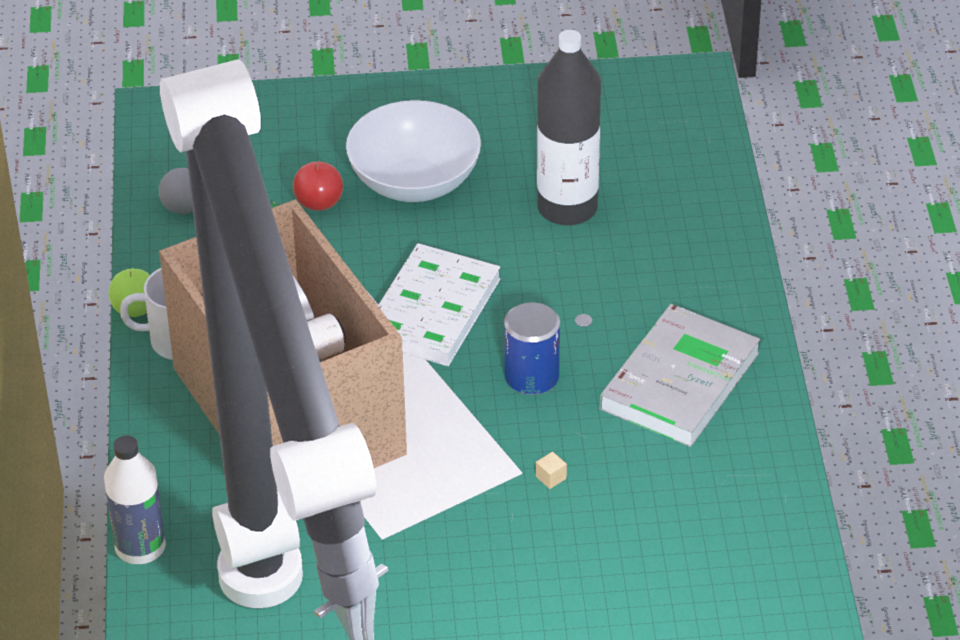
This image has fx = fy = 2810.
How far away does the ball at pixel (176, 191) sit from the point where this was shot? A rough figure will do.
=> 4.0 metres
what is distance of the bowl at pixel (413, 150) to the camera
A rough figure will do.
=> 4.1 metres
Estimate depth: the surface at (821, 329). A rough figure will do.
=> 5.2 metres
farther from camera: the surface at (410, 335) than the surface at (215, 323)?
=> yes
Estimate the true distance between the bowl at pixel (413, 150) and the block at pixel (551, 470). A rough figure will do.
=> 0.7 metres
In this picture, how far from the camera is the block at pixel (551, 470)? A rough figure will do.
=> 3.7 metres
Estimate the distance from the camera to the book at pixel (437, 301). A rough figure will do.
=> 3.9 metres
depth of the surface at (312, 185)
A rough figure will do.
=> 4.0 metres
